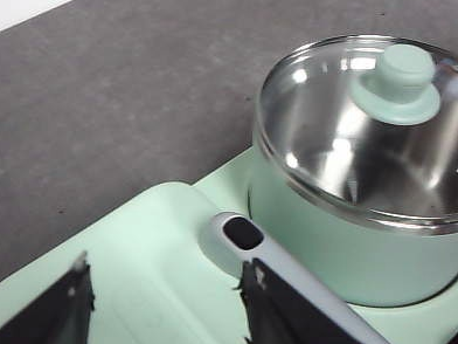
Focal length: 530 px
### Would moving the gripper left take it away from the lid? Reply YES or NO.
YES

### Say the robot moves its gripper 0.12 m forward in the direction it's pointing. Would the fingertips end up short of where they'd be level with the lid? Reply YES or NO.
YES

